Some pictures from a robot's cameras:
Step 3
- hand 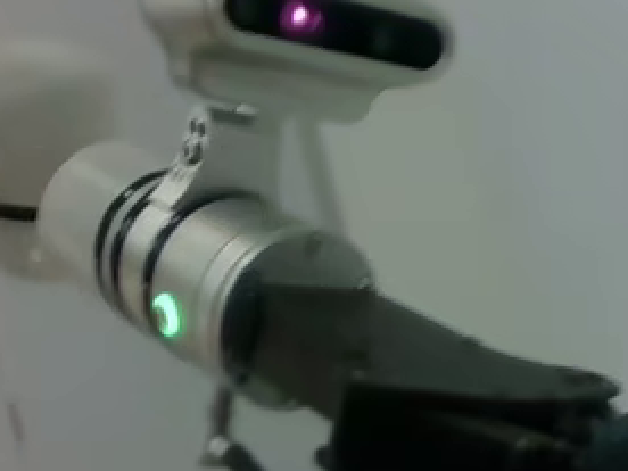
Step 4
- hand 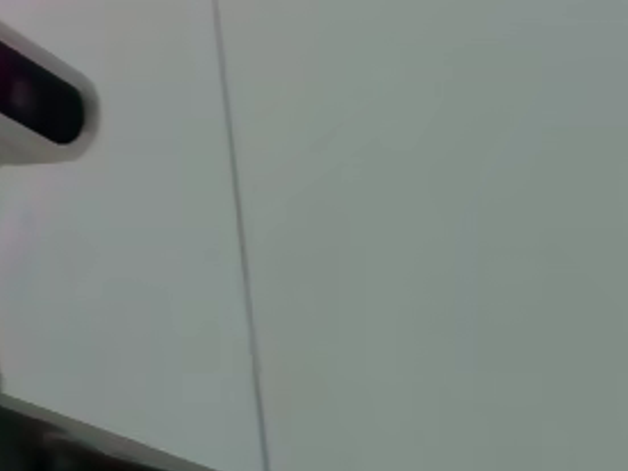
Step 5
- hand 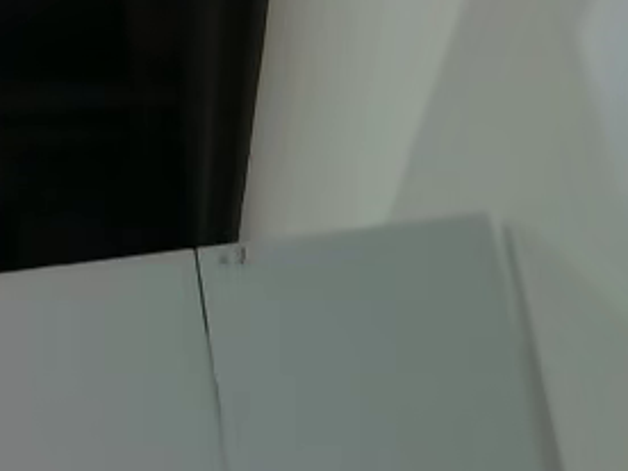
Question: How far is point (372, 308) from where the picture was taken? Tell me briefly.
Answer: Point (372, 308) has a depth from the camera of 1585 millimeters.

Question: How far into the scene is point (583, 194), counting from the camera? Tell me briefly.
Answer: The range from the camera to point (583, 194) is 1337 millimeters.

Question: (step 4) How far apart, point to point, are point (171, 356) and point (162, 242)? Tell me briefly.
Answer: The 3D distance between point (171, 356) and point (162, 242) comes to 65 millimeters.

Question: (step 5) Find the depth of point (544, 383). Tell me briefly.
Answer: The range from the camera to point (544, 383) is 1508 millimeters.

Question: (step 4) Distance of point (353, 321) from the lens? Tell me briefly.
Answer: Measured from the camera, point (353, 321) is 680 millimeters away.

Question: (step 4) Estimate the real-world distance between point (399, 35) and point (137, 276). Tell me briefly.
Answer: As the crow flies, point (399, 35) to point (137, 276) is 234 millimeters.

